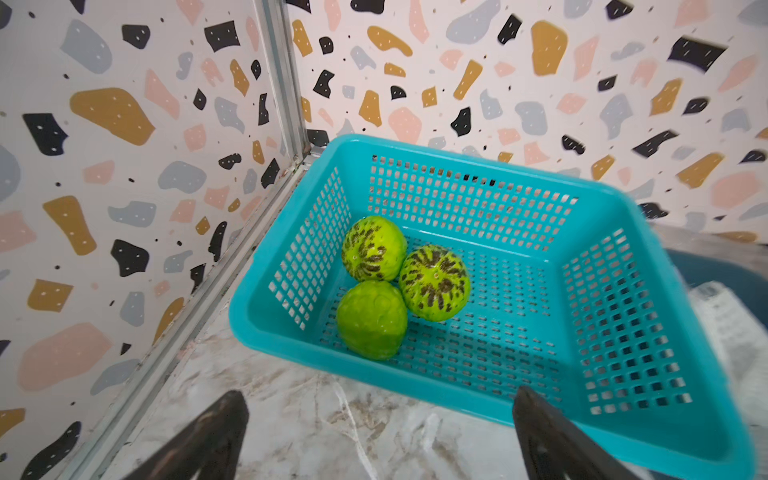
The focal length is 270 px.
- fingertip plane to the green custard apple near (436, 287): 15cm.
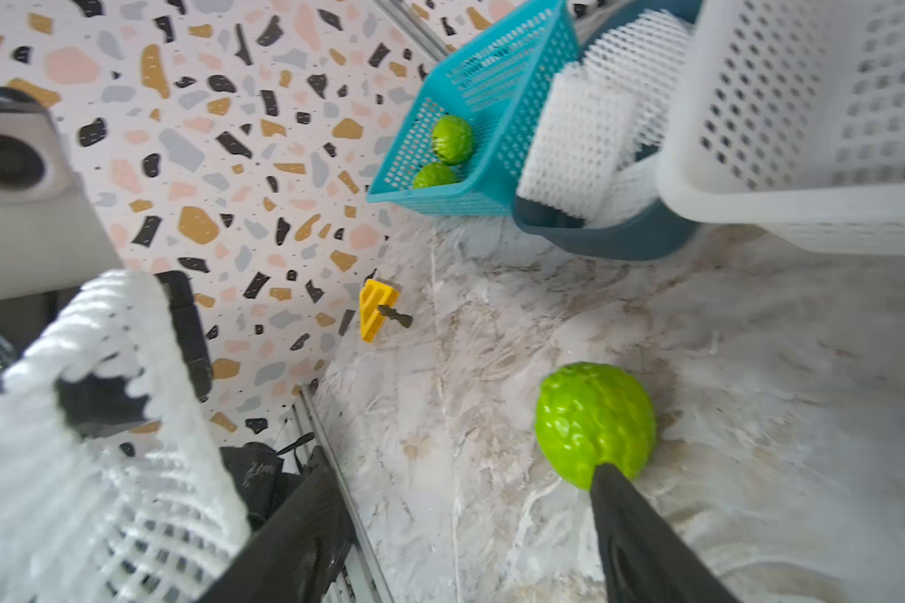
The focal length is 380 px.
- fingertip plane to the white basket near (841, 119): 19cm.
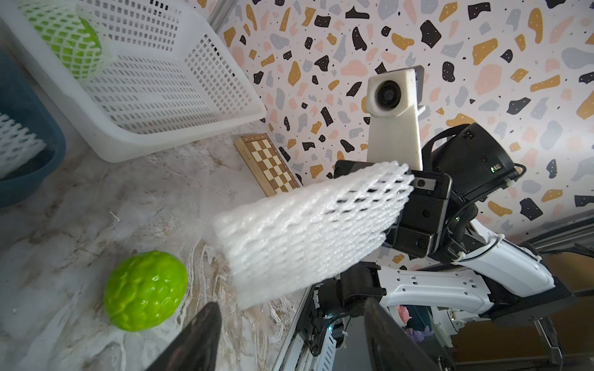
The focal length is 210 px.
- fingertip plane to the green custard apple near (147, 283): 8cm.
